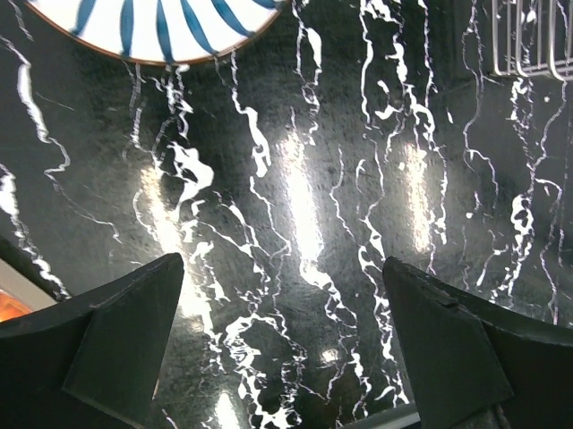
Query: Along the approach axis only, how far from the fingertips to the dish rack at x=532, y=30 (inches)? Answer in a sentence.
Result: The forward offset of the dish rack at x=532, y=30 from the gripper's fingertips along the tool axis is 9.2 in.
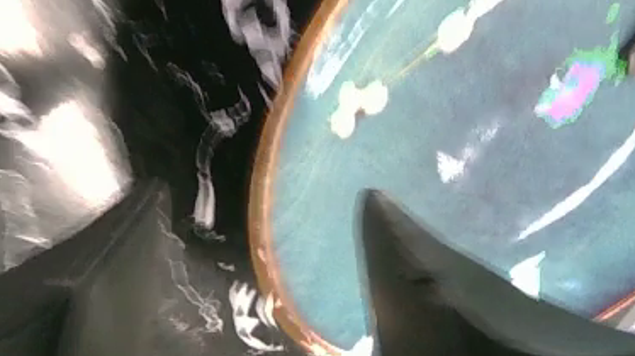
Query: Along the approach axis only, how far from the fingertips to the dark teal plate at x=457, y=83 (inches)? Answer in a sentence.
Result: The forward offset of the dark teal plate at x=457, y=83 from the gripper's fingertips along the tool axis is 2.3 in.
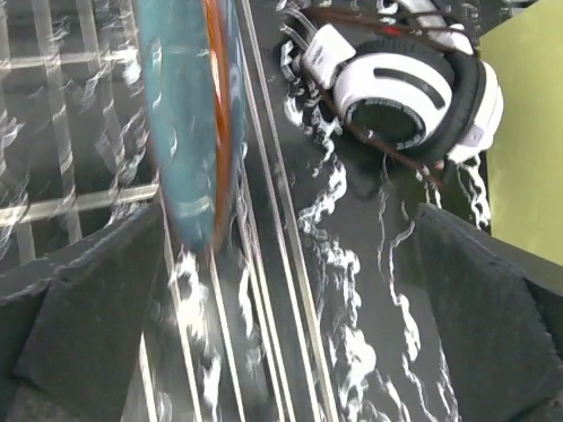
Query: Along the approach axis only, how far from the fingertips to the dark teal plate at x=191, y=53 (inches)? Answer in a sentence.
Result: The forward offset of the dark teal plate at x=191, y=53 from the gripper's fingertips along the tool axis is 2.1 in.
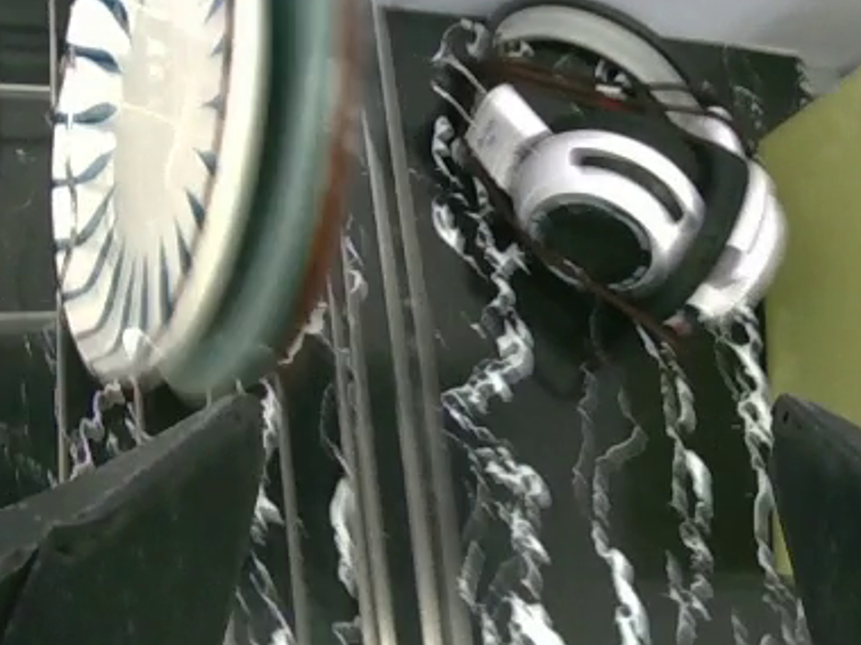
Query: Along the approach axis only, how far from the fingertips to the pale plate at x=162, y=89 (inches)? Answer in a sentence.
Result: The forward offset of the pale plate at x=162, y=89 from the gripper's fingertips along the tool axis is 7.6 in.
